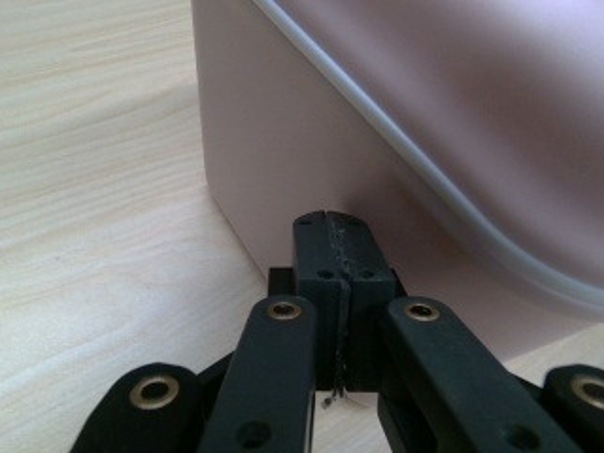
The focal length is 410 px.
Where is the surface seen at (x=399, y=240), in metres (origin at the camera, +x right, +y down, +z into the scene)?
(0.022, 0.003, 0.093)

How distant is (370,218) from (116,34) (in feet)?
0.875

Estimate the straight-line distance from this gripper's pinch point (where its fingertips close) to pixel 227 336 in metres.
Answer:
0.087

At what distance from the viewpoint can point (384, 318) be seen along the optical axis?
7.6 centimetres

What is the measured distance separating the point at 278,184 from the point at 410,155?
2.82 inches

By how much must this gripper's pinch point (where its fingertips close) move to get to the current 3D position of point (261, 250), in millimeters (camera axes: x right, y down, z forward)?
(-26, 3, 74)

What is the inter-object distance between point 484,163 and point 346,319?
0.128 feet

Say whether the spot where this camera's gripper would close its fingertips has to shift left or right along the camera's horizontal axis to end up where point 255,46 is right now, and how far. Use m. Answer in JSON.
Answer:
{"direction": "left", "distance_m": 0.019}

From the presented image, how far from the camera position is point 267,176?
14.9 centimetres

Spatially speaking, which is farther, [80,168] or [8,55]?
[8,55]

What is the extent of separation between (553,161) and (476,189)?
1.2 cm

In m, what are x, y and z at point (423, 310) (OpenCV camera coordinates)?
(0.022, 0.015, 0.076)

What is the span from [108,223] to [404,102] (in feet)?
0.558

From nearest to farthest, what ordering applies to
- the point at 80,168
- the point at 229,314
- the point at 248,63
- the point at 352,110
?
1. the point at 352,110
2. the point at 248,63
3. the point at 229,314
4. the point at 80,168

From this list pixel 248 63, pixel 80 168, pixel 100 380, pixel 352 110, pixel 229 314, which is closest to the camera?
pixel 352 110

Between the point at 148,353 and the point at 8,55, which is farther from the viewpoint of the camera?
the point at 8,55

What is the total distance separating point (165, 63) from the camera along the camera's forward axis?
10.66 inches

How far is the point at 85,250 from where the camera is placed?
191mm

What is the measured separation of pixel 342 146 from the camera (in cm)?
9.3

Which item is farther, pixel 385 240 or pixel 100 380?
pixel 100 380

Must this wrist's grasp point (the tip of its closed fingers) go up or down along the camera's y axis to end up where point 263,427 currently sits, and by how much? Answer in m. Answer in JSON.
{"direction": "down", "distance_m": 0.018}

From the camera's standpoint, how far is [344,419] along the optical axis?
6.65 inches

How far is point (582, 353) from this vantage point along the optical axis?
0.667ft

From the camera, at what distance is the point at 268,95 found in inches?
4.41

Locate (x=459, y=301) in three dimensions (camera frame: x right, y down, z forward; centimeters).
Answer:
(3.3, 1.6, 8.7)

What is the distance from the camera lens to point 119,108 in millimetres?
242
